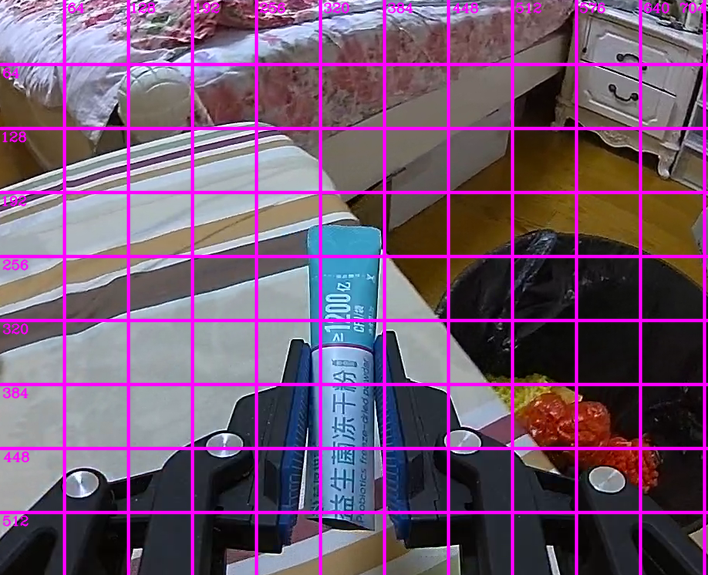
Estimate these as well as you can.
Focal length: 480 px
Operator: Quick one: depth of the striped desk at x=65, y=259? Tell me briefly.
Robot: Close to 0.251m.
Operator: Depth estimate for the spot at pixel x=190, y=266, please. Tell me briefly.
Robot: Somewhere near 0.251m.
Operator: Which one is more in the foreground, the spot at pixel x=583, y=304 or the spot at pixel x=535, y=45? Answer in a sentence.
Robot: The spot at pixel x=583, y=304 is closest.
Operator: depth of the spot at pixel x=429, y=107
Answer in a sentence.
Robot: That's 1.011m.
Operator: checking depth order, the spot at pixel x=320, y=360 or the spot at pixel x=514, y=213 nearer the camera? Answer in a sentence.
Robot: The closer one is the spot at pixel x=320, y=360.
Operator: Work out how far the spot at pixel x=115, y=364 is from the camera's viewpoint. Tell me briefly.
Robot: Maybe 0.202m.
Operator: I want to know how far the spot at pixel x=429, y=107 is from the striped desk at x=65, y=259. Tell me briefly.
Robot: Best guess: 0.925m.
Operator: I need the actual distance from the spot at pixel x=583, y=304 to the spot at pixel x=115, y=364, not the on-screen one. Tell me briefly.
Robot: ~0.363m
